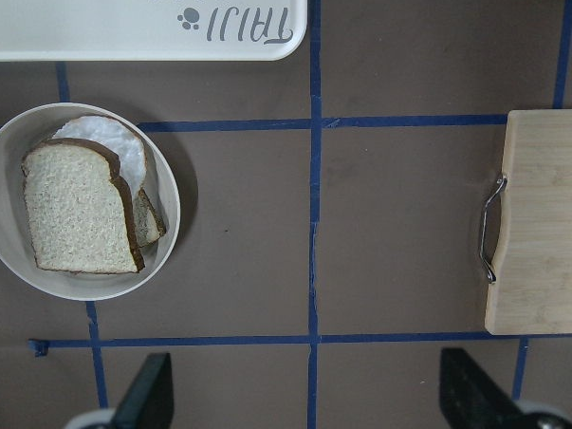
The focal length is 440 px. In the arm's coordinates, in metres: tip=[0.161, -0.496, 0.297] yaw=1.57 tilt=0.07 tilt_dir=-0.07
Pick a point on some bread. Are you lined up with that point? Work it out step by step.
Bread: pixel (77, 196)
Where the gripper would land: (283, 204)
Gap right in the picture: about -0.194 m
Gap up in the picture: about 0.019 m
Picture right, in the arm's axes = (cos(yaw), sin(yaw)) = (cos(1.57), sin(1.57)) = (0.001, 1.000)
Picture up, in the arm's axes = (-sin(yaw), cos(yaw)) = (-1.000, 0.001)
Move = gap right * picture right + gap up * picture up = -0.194 * (0.001, 1.000) + 0.019 * (-1.000, 0.001) = (-0.019, -0.194) m
Goal = tip + move = (0.161, -0.496) + (-0.019, -0.194) = (0.142, -0.690) m
Length of the move = sqrt((-0.019)^2 + (-0.194)^2) = 0.195 m
Lined up (within 0.02 m)? 0.195 >= 0.02, so no
